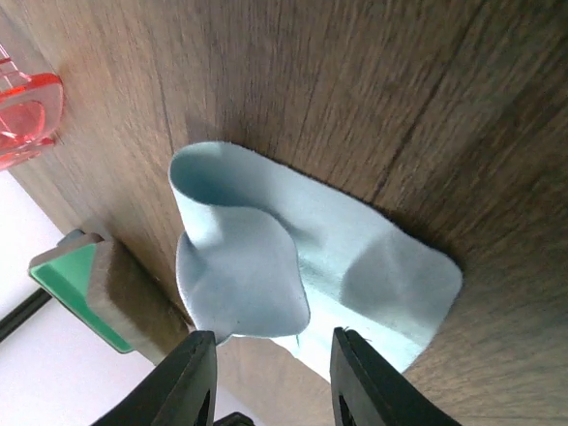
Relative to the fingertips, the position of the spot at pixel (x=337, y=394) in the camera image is lower.
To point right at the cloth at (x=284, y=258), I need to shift 0.1 in to the right and 0.7 in up.
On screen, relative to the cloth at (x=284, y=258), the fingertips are lower.
